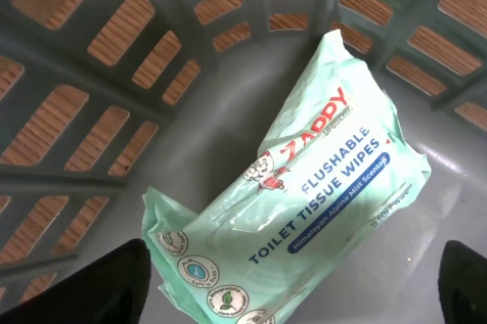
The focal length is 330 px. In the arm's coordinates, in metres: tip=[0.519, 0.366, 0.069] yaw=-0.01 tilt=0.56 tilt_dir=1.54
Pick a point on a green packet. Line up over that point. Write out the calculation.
Green packet: at (245, 257)
Going straight down, the gripper lands at: (286, 245)
Offset right in the image ≈ -0.014 m
Offset up in the image ≈ -0.004 m
Image right, in the arm's axes = (cos(yaw), sin(yaw)) = (cos(-0.01), sin(-0.01)) = (1.000, -0.010)
Image up, in the arm's axes = (-sin(yaw), cos(yaw)) = (0.010, 1.000)
Move = offset right × image right + offset up × image up = -0.014 × (1.000, -0.010) + (-0.004) × (0.010, 1.000) = (-0.014, -0.004) m
New position = tip + move = (0.519, 0.366) + (-0.014, -0.004) = (0.505, 0.362) m
Distance to move = √((-0.014)² + (-0.004)²) = 0.015 m
Lined up before the move (within 0.02 m)? 0.015 < 0.02, so yes
